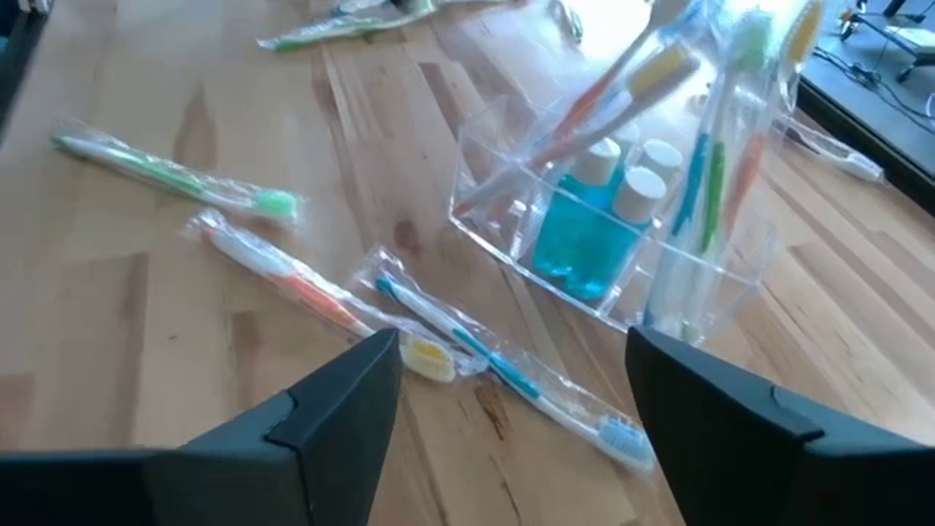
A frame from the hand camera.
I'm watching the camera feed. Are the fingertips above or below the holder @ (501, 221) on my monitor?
below
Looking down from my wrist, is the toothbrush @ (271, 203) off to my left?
yes
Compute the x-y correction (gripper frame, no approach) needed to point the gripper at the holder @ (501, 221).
0.7 cm to the right / 3.5 cm down
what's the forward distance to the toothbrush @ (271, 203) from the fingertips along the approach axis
20.4 cm
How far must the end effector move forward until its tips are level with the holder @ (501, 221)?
22.7 cm
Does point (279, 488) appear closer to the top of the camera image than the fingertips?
no
